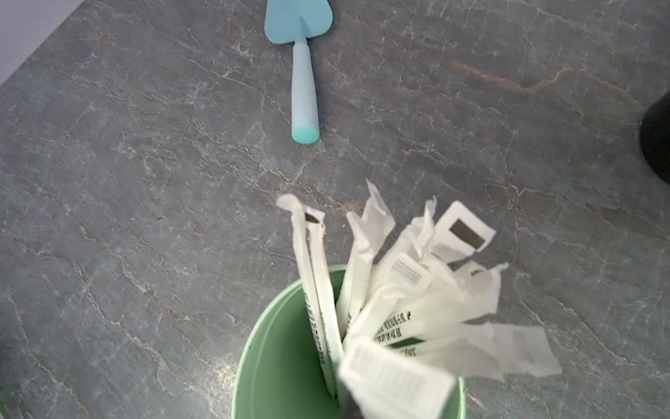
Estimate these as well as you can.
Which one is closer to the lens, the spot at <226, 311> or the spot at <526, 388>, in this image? The spot at <526, 388>
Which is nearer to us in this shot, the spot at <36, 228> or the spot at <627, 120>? The spot at <627, 120>
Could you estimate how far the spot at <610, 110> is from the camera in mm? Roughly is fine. 304 mm
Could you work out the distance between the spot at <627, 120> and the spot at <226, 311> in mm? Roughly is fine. 393 mm
